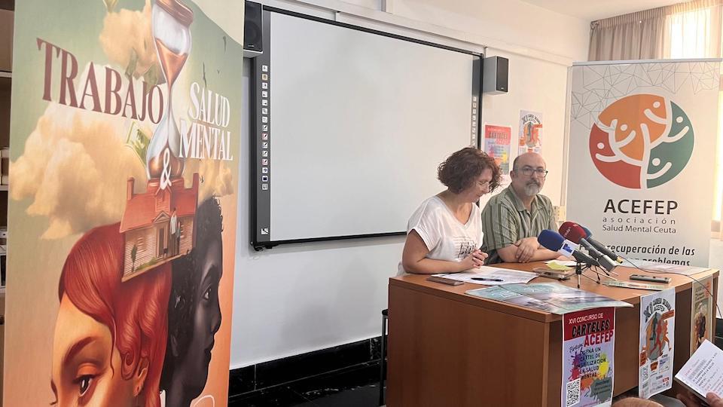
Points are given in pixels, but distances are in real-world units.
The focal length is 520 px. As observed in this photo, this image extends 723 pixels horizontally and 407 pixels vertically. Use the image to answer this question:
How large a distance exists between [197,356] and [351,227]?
6.73 feet

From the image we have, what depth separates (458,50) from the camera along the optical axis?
3.62 m

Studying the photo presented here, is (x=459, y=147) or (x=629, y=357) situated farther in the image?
(x=459, y=147)

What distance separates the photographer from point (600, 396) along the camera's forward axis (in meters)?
1.71

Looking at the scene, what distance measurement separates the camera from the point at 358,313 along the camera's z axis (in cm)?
332

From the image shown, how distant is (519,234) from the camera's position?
2.67 m

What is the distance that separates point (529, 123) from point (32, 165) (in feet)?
13.1

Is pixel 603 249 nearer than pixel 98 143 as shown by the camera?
No

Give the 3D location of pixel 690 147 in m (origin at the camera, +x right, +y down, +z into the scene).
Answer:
(2.02, -0.34, 3.18)

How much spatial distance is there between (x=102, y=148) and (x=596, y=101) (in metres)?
3.22

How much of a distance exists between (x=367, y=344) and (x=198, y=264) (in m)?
2.35

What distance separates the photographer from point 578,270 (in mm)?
2078

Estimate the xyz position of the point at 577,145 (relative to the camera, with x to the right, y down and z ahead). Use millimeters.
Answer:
(1407, -381, 3377)

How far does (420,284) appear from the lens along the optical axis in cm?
195

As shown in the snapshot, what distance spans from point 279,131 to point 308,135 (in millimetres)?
188

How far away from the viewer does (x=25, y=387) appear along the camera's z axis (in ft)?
2.19

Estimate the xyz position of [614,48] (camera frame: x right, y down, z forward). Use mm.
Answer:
(2164, -1321, 4422)

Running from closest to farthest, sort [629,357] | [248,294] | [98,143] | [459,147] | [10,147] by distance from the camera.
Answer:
1. [10,147]
2. [98,143]
3. [629,357]
4. [248,294]
5. [459,147]

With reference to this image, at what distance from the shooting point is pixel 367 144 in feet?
10.6

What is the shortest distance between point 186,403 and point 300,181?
1.89 meters

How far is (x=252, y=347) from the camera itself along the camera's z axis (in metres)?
2.88

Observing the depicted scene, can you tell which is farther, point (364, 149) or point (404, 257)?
point (364, 149)

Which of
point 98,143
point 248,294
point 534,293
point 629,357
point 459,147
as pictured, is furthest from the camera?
point 459,147
